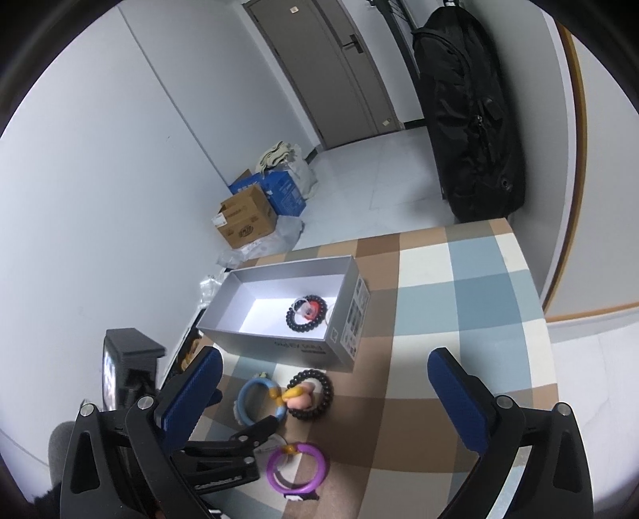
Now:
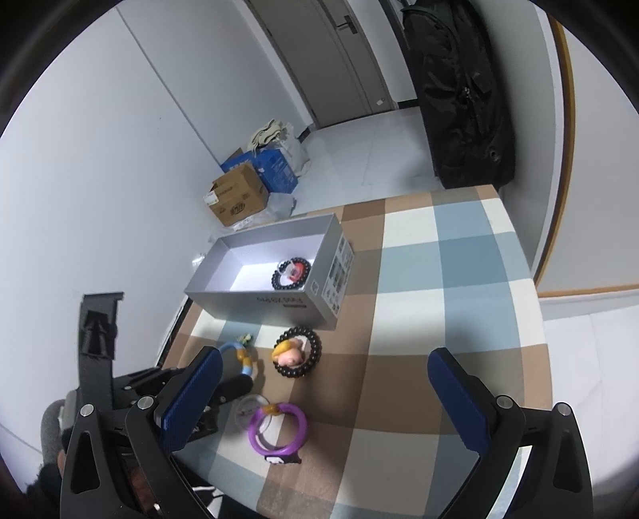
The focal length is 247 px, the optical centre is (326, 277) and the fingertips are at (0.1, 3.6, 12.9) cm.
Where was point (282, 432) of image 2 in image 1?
[300, 470]
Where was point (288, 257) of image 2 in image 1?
[303, 295]
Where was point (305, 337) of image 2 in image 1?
[316, 379]
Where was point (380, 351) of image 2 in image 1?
[397, 395]
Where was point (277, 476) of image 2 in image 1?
[295, 511]
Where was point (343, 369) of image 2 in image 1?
[360, 412]
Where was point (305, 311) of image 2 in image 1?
[323, 356]
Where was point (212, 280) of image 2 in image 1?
[225, 315]
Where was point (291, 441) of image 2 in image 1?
[309, 480]
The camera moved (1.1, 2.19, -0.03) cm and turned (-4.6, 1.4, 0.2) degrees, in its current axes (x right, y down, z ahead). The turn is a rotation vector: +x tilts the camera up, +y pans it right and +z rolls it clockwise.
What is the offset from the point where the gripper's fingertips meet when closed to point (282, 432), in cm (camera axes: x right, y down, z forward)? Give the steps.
Same point in image 1: (300, 470)
Lens distortion: too large to triangulate
Depth ≈ 17.4 cm
Right of the camera ≈ -3.6 cm
Down from the camera ≈ 12.9 cm
Offset = (right, down, depth) - fingertips = (-3.6, 12.9, 17.4) - (0.1, 3.6, 12.9) = (-3.7, 9.3, 4.5) cm
Is that point where the fingertips would close? no
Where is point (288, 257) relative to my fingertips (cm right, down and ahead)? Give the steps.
Same point in image 1: (303, 295)
Lens distortion: small
Corrected for the turn = (303, 295) rotated by (4.6, -1.4, -0.2) degrees = (297, 275)
Disparity in y = 275 - 257 = 18 px
Pixels from centre = 275 - 277 = -2 px
Depth = (focal length * move down - pixels from centre * move ahead) / disparity = (247 * 2.19 - (-2) * (-0.03)) / 18 = (540.93 - 0.06) / 18 = 540.87 / 18 = 30.0 cm
Right of the camera = (x - centre x) * depth / focal length = (288 - 326) * 30.0 / 247 = -4.6 cm
Down from the camera = (y - centre y) * depth / focal length = (257 - 277) * 30.0 / 247 = -2.4 cm
Offset = (right, down, depth) - fingertips = (-4.6, -2.4, 30.0) - (0.1, 3.6, 12.9) = (-4.7, -6.0, 17.1) cm
Is that point where the fingertips would close? no
